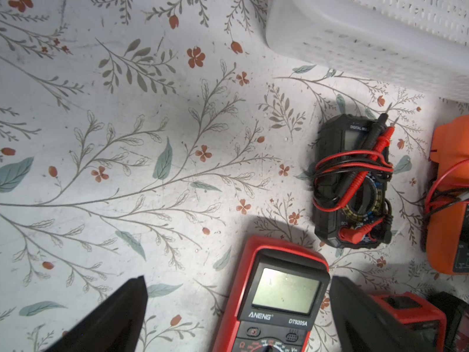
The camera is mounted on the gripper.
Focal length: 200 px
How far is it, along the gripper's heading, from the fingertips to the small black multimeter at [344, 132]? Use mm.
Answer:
Roughly 119 millimeters.
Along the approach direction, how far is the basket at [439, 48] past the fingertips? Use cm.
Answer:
Roughly 6.3 centimeters.
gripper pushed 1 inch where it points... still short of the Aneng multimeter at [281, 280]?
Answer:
Yes.
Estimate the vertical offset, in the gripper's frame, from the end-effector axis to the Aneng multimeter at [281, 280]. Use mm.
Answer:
Down: 70 millimeters.
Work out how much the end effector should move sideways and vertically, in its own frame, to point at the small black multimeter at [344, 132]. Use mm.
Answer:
Right: 102 millimeters and up: 39 millimeters.
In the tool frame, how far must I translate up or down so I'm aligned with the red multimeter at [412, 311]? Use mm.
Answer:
Down: 135 millimeters.
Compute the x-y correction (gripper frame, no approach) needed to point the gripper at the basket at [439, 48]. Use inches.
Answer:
Right: 4.4 inches and up: 3.9 inches.
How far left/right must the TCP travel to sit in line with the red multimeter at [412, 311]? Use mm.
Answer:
Right: 197 millimeters.
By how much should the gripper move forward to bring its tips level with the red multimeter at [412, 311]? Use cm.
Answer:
Roughly 6.9 centimeters.
